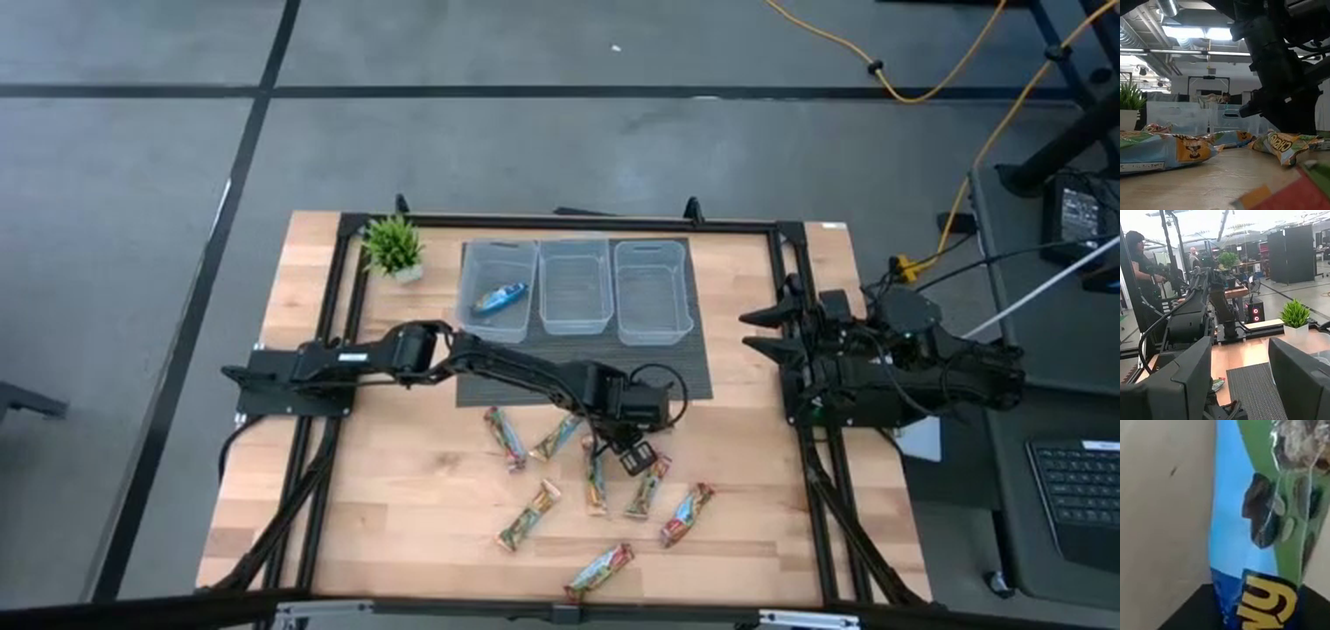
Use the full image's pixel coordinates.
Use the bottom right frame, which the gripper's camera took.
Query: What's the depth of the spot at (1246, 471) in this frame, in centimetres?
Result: 8.4 centimetres or so.
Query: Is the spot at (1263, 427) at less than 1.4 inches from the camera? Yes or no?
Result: No.
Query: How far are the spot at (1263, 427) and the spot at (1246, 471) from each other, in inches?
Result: approx 0.4 inches
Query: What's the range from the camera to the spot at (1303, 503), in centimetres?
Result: The depth is 8.3 centimetres.
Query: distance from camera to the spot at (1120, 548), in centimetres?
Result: It's about 9.6 centimetres away.
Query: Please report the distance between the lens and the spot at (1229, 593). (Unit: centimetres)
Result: 8.6 centimetres, roughly.
